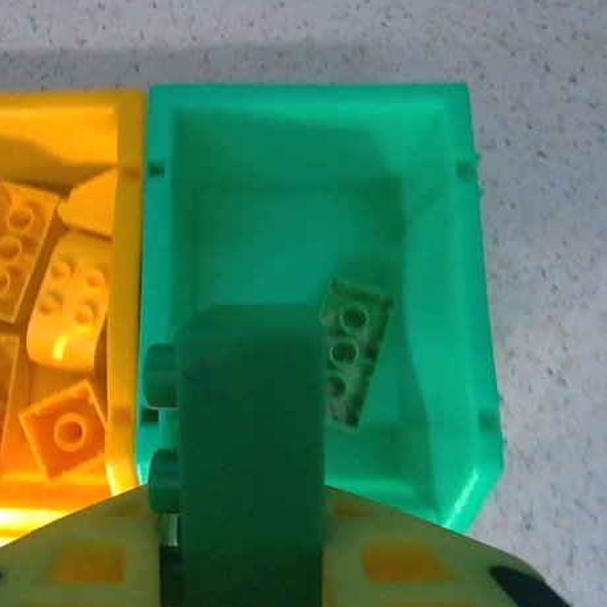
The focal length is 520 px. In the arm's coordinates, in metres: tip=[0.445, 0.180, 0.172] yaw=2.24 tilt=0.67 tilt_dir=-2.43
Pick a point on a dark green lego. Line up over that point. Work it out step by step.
Dark green lego: pixel (245, 448)
Where the gripper would land: (241, 513)
Gap right in the image ≈ 0.001 m
Gap up in the image ≈ 0.013 m
Image right, in the arm's axes = (cos(yaw), sin(yaw)) = (cos(2.24), sin(2.24)) = (-0.620, 0.784)
Image up, in the arm's axes = (-sin(yaw), cos(yaw)) = (-0.784, -0.620)
Move = gap right · image right + gap up · image up = 0.001 · (-0.620, 0.784) + 0.013 · (-0.784, -0.620) = (-0.011, -0.007) m
Target = tip + move = (0.445, 0.180) + (-0.011, -0.007) = (0.434, 0.173) m
Length of the move = √((-0.011)² + (-0.007)²) = 0.013 m
Lined up to begin with (within 0.02 m)? 0.013 < 0.02, so yes
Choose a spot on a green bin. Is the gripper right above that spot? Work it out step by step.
Green bin: pixel (431, 263)
Where the gripper would land: (241, 513)
Gap right in the image ≈ 0.073 m
Gap up in the image ≈ 0.079 m
Image right, in the arm's axes = (cos(yaw), sin(yaw)) = (cos(2.24), sin(2.24)) = (-0.620, 0.784)
Image up, in the arm's axes = (-sin(yaw), cos(yaw)) = (-0.784, -0.620)
Move = gap right · image right + gap up · image up = 0.073 · (-0.620, 0.784) + 0.079 · (-0.784, -0.620) = (-0.107, 0.008) m
Target = tip + move = (0.445, 0.180) + (-0.107, 0.008) = (0.338, 0.188) m
Length of the move = √((-0.107)² + 0.008²) = 0.107 m
Lined up (within 0.02 m)? 0.107 ≥ 0.02, so no
